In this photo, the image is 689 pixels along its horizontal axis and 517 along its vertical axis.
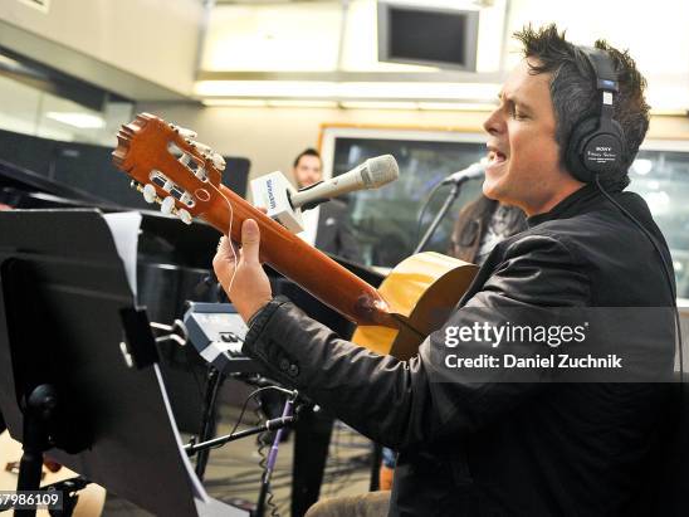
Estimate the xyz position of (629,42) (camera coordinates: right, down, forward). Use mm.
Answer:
(2073, -1574, 4948)

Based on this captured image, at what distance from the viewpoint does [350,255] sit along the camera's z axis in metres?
4.44

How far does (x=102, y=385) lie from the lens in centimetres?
97

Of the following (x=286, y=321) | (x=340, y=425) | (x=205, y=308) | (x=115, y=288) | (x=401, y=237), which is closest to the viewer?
(x=115, y=288)

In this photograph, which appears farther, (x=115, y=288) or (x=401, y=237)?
(x=401, y=237)

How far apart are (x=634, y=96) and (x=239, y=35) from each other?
5.73 m

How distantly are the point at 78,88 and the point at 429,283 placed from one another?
5693mm

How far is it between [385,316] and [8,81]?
5.22 metres

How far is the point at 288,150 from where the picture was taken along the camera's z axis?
20.5 feet

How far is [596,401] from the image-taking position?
3.22 feet

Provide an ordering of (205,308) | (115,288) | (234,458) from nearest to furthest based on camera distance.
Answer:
(115,288), (205,308), (234,458)

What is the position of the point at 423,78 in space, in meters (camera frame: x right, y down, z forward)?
(0.64, -1.46, 5.56)

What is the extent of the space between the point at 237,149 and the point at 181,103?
757 millimetres

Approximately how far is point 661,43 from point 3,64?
4.99m

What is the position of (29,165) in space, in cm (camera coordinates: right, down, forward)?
(-243, -72, 535)

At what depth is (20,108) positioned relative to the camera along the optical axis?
5.71 meters

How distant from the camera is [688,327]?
6.01 feet

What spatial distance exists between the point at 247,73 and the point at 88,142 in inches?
62.1

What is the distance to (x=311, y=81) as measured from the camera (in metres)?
6.03

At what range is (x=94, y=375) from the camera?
98 centimetres

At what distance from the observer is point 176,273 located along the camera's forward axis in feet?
8.90

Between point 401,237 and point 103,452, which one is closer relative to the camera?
point 103,452

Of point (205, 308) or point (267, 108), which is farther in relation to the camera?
point (267, 108)
